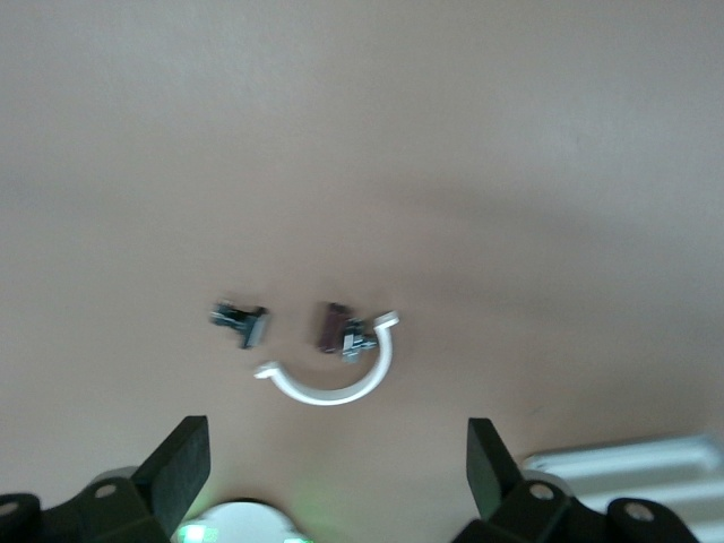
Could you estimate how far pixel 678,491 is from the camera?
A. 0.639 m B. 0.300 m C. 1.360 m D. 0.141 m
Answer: A. 0.639 m
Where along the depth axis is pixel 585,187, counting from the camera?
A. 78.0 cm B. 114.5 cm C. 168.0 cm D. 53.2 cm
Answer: D. 53.2 cm
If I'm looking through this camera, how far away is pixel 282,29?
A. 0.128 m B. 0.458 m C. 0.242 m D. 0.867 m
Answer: B. 0.458 m
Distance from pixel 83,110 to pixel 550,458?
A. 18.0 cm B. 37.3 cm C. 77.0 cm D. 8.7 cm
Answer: C. 77.0 cm
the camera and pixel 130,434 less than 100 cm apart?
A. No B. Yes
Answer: B. Yes
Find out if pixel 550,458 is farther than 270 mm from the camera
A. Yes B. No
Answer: A. Yes
